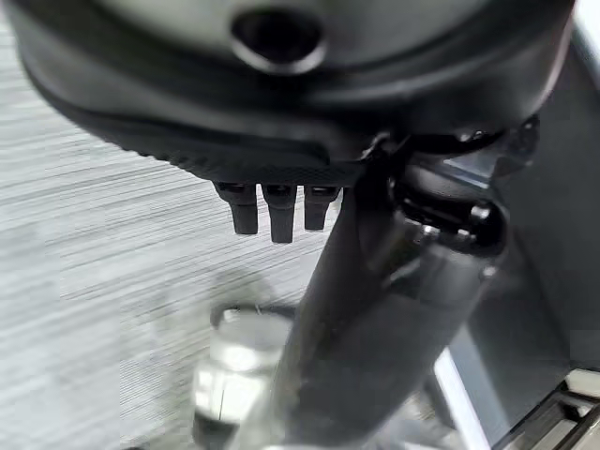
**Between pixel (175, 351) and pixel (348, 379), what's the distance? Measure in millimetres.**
580 millimetres

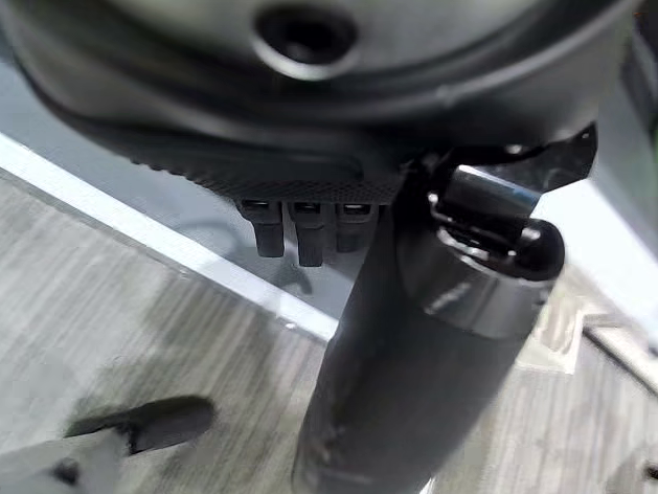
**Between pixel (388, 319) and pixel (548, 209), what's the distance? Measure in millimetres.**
167 millimetres

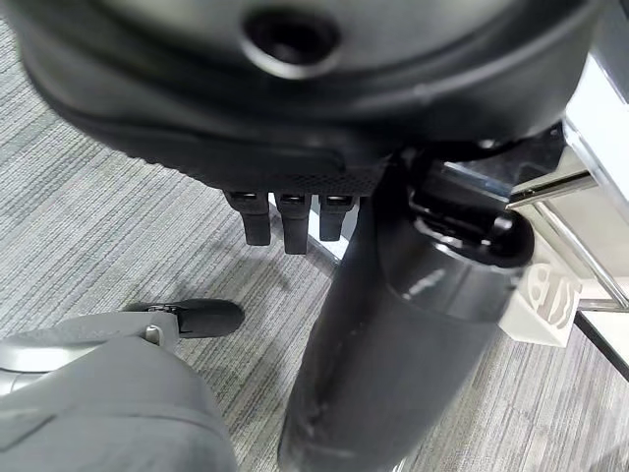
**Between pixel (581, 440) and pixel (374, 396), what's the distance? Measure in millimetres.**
1213 millimetres

